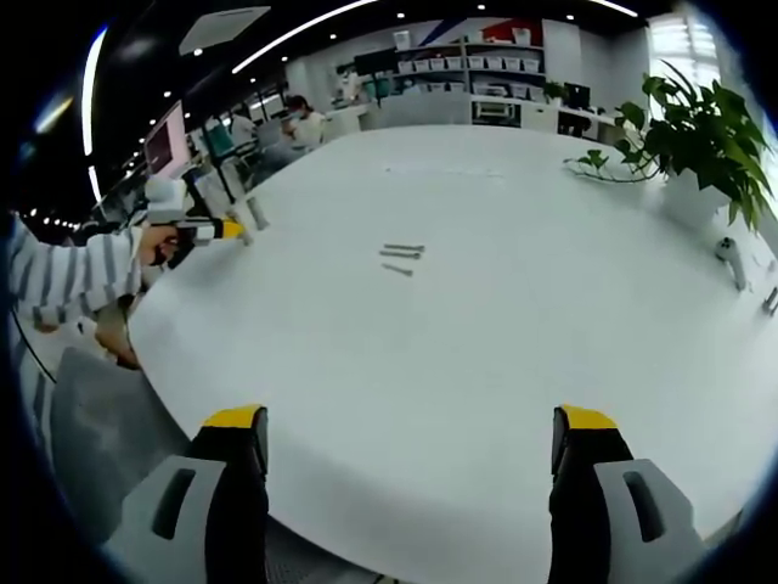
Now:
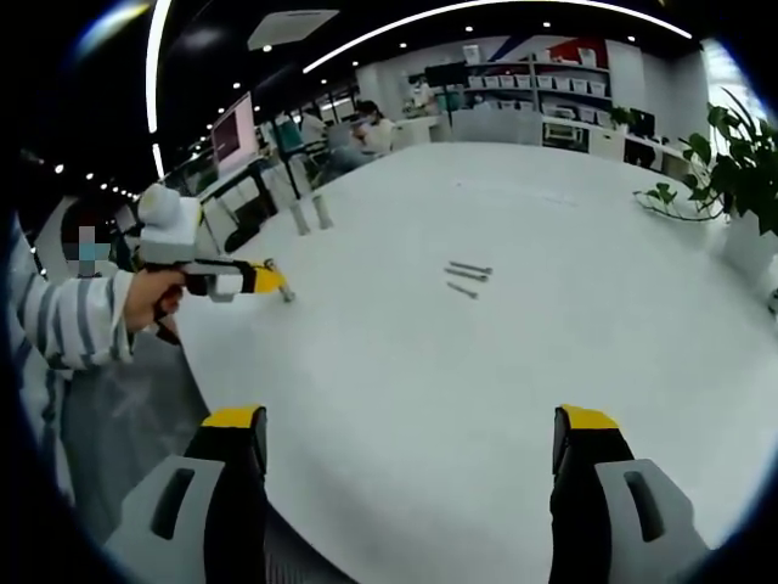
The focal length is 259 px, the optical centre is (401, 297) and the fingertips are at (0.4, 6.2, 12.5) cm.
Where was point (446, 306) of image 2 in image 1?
[382, 288]
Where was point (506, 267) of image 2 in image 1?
[440, 243]
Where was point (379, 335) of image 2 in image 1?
[322, 323]
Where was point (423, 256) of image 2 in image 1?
[357, 243]
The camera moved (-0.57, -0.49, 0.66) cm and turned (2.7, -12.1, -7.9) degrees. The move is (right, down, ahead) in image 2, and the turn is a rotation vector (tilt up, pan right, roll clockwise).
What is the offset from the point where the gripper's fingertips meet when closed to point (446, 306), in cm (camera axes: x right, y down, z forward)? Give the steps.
In image 1: (382, 288)
Lens distortion: small
Corrected for the turn = (382, 288) rotated by (-2.7, 12.1, 7.9) degrees = (437, 301)
Shift in x = 437 - 446 = -9 px, too small to triangulate
Depth by eye ≈ 25.6 cm
Right of the camera = (x - centre x) * depth / focal length = (446 - 401) * 25.6 / 259 = 4.4 cm
Down from the camera = (y - centre y) * depth / focal length = (306 - 297) * 25.6 / 259 = 0.9 cm
Offset = (right, down, depth) - fingertips = (4.4, 0.9, 25.6) - (0.4, 6.2, 12.5) = (4.0, -5.3, 13.1) cm
If I closed now, would that point be between the fingertips? no
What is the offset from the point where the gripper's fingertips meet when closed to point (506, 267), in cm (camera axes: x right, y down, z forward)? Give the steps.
In image 1: (440, 243)
Lens distortion: small
Corrected for the turn = (440, 243) rotated by (-2.7, 12.1, 7.9) degrees = (505, 263)
Shift in y = 263 - 267 = -4 px, too small to triangulate
Depth by eye ≈ 28.3 cm
Right of the camera ≈ 12.2 cm
Down from the camera ≈ -3.5 cm
Offset = (right, down, depth) - fingertips = (12.2, -3.5, 28.3) - (0.4, 6.2, 12.5) = (11.8, -9.7, 15.8) cm
If I closed now, would that point be between the fingertips? no
